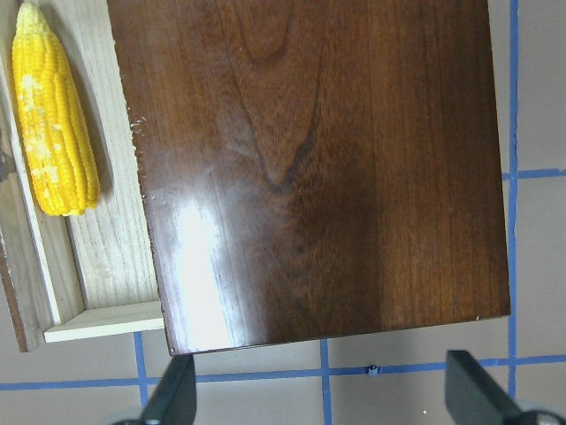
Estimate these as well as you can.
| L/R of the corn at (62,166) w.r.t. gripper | left |
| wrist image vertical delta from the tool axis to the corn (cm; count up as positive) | 7.7 |
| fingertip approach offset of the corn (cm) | 18.9 |
